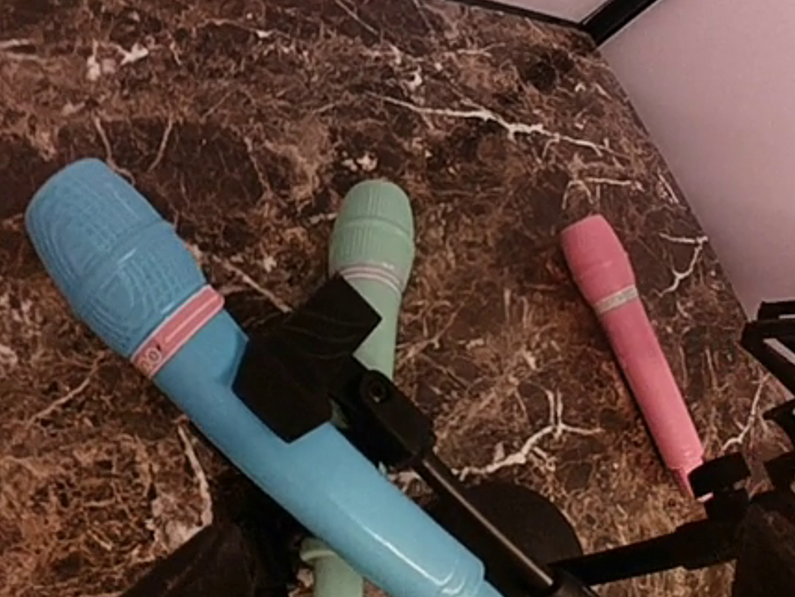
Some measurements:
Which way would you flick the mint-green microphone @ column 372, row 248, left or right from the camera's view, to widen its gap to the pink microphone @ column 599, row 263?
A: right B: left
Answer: B
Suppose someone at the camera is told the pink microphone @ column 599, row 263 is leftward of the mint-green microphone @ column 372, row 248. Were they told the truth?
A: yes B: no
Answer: B
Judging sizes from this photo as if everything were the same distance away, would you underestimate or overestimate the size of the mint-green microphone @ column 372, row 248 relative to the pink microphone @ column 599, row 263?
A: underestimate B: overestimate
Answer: B
